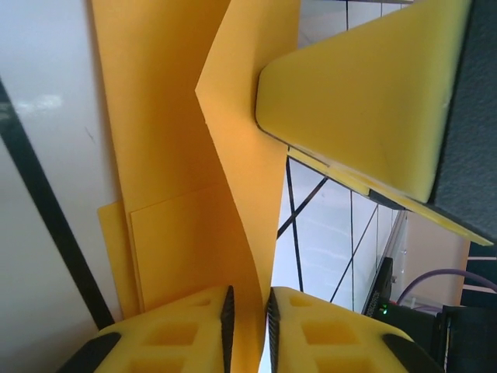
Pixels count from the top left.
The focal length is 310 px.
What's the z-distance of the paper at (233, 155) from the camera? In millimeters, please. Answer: around 69 millimetres
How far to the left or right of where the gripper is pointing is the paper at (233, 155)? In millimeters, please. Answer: left 4 millimetres
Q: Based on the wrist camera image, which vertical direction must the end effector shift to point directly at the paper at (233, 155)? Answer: up
